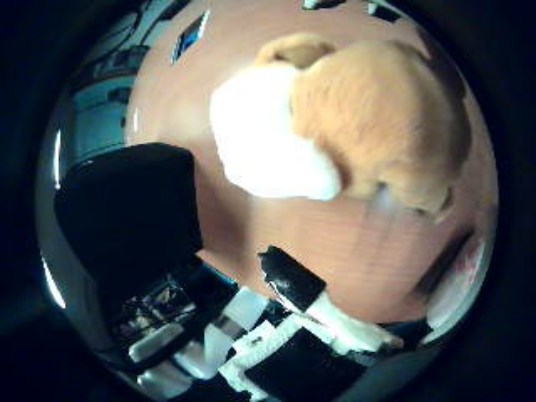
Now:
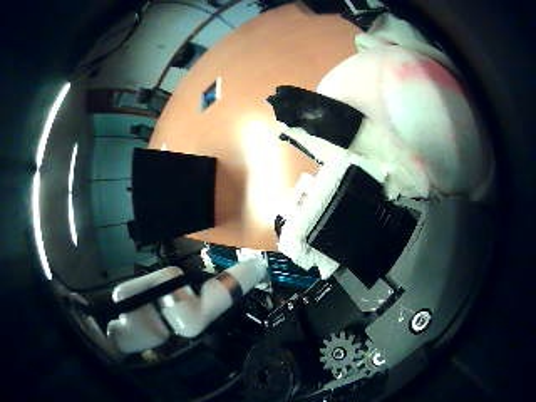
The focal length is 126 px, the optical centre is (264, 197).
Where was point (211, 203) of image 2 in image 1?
[193, 224]
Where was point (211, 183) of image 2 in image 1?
[188, 198]
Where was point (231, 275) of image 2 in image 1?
[231, 319]
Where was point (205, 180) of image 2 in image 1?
[175, 198]
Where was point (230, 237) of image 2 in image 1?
[224, 266]
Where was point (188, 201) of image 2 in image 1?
[156, 238]
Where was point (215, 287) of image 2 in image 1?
[217, 335]
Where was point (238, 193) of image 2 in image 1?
[235, 231]
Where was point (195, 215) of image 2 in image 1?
[172, 248]
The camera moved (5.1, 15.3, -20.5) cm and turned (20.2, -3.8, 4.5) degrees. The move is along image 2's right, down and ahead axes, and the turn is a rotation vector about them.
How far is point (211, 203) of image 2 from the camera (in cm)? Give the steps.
Match in image 1: (193, 224)
Lens distortion: too large to triangulate
Depth by eye ≈ 45.6 cm
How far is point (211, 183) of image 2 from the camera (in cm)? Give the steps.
Match in image 1: (188, 198)
Lens distortion: too large to triangulate
Depth by eye ≈ 44.4 cm
